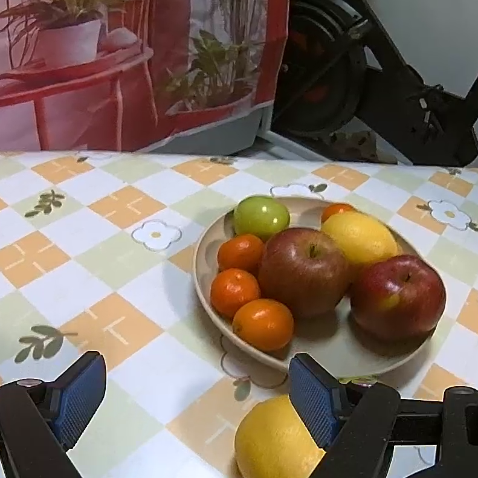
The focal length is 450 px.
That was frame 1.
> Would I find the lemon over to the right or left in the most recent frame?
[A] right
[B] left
[A] right
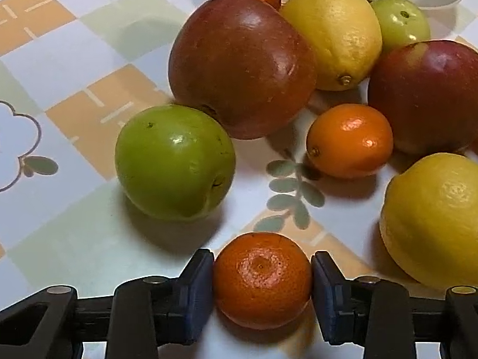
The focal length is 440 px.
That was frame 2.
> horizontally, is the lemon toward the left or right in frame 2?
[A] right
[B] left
[A] right
